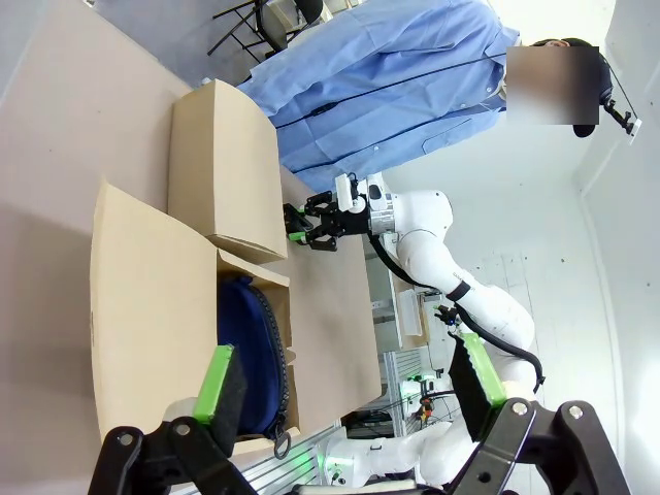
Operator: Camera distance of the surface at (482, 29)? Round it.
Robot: 26 in
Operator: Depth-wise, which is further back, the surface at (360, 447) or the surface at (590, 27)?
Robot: the surface at (590, 27)
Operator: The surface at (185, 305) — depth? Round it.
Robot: 14 in
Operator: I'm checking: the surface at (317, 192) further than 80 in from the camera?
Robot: no
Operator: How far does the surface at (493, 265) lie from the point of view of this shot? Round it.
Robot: 140 in
